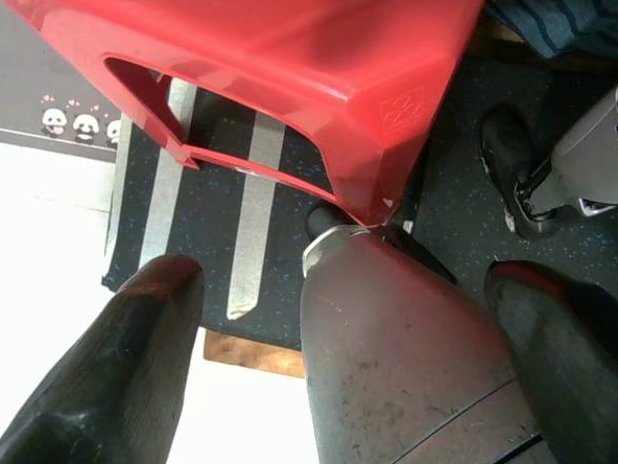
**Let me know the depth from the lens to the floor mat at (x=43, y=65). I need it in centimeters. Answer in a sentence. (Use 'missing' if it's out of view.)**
I'd estimate 69.3cm.

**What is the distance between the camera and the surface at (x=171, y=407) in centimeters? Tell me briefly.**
About 7.7cm from the camera.

